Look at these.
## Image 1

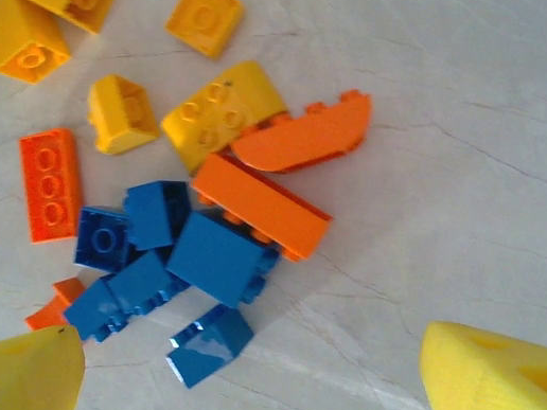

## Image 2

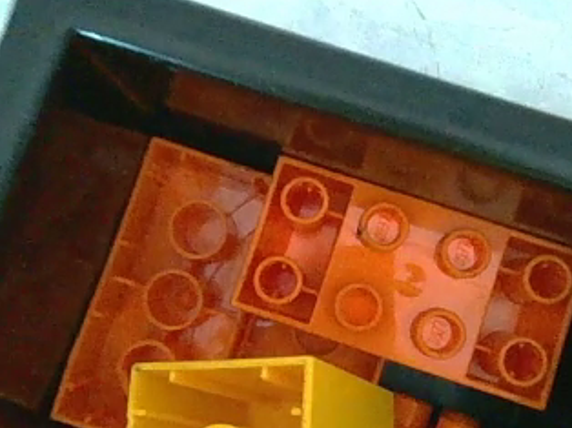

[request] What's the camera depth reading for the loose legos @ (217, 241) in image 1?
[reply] Around 19.1cm.
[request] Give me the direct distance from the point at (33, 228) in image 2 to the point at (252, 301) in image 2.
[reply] Around 4.7cm.
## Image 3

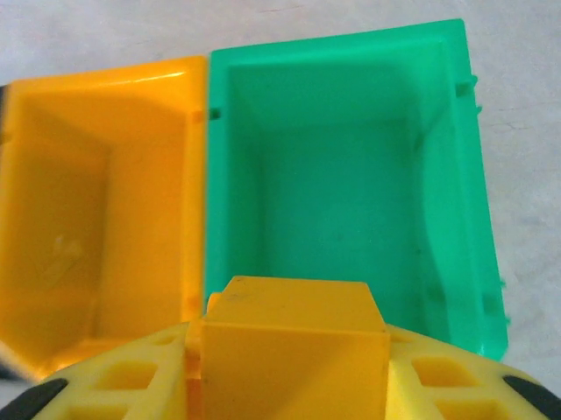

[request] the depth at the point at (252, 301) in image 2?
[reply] Around 14.4cm.
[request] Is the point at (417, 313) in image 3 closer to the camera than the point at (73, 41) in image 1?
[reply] Yes.
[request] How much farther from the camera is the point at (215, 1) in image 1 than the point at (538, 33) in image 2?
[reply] 3.1cm.
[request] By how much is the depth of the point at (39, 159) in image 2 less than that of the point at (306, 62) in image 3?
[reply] 5.9cm.
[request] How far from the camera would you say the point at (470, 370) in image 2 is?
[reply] Around 14.1cm.
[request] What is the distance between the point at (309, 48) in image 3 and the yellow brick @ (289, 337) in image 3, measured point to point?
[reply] Around 14.1cm.
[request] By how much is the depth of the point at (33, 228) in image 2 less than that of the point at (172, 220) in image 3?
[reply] 12.9cm.
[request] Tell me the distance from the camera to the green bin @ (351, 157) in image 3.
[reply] Around 22.8cm.
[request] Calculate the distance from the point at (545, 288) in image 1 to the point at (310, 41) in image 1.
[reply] Around 15.7cm.
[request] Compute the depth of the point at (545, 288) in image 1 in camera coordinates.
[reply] Around 19.1cm.
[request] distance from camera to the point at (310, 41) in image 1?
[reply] Around 21.0cm.
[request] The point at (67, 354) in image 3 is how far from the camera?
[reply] Around 20.3cm.
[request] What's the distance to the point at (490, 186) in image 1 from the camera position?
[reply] Around 19.5cm.
